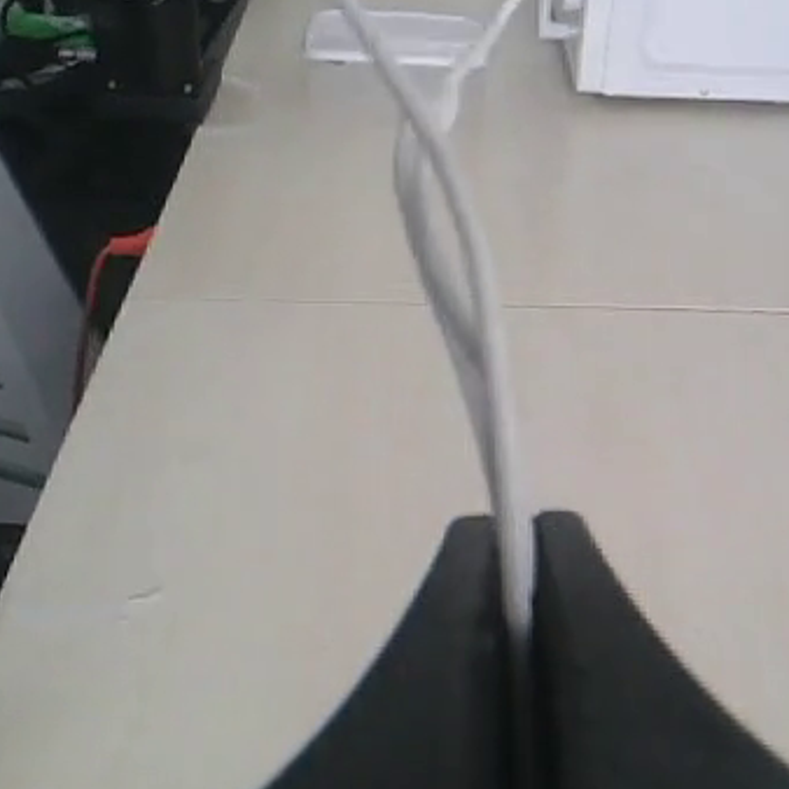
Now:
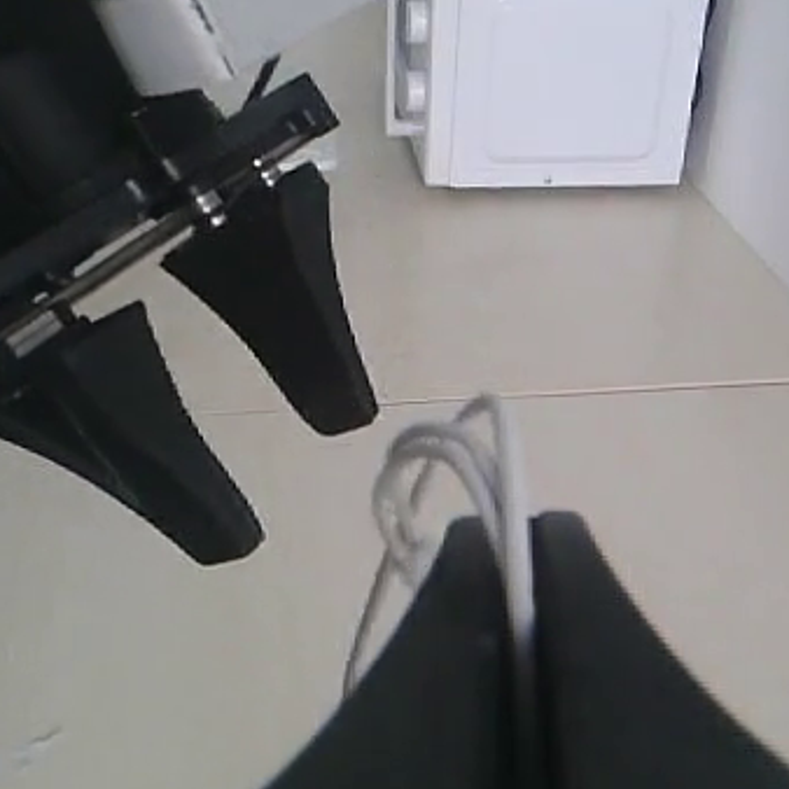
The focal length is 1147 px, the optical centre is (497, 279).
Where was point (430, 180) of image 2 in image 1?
[581, 86]
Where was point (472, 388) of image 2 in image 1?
[607, 296]
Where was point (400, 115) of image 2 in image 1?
[555, 16]
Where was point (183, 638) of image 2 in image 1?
[288, 515]
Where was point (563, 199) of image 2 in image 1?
[722, 113]
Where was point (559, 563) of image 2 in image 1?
on the gripper
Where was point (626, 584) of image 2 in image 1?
[755, 510]
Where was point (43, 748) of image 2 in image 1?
[142, 606]
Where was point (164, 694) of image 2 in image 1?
[265, 567]
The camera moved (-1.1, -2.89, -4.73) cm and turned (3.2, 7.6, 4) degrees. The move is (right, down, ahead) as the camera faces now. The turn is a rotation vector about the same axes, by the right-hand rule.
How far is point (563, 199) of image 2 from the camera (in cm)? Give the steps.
Same point in image 1: (722, 113)
Lens distortion: small
Without the rotation = (722, 113) rotated by (-3.2, -7.6, -4) degrees = (557, 170)
Shift in y = 170 - 199 = -29 px
Pixels from centre = 170 - 279 = -109 px
Depth = (focal length * move down - pixels from centre * move ahead) / shift = (1147 * (-2.89) - (-109) * (-4.73)) / (-29) = (-3314.83 - 515.57) / (-29) = -3830.4 / (-29) = 132.1 cm
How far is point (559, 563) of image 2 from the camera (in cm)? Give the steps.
Same point in image 1: it moves with the camera, so can't triangulate
Estimated depth ~ 10.4 cm
